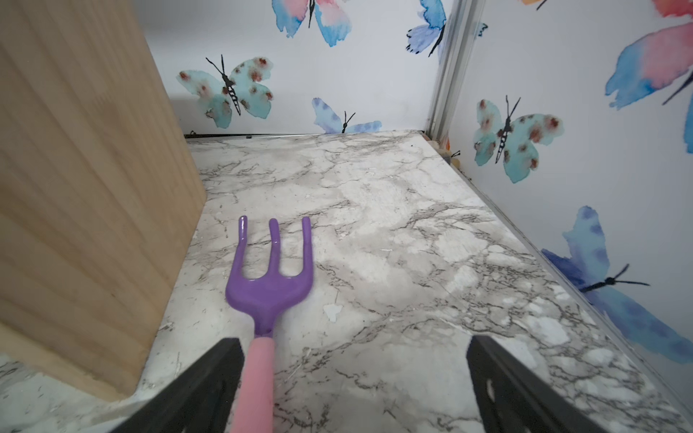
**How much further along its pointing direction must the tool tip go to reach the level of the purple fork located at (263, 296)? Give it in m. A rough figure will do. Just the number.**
0.08

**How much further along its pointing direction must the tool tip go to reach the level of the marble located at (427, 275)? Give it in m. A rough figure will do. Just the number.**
0.12

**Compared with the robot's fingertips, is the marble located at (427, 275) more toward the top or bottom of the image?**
top

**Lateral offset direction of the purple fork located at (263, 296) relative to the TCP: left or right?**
left

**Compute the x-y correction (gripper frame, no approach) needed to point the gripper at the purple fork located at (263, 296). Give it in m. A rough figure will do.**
left by 0.07, then down by 0.05

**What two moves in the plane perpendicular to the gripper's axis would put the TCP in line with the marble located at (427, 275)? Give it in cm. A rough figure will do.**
right by 7, then down by 6

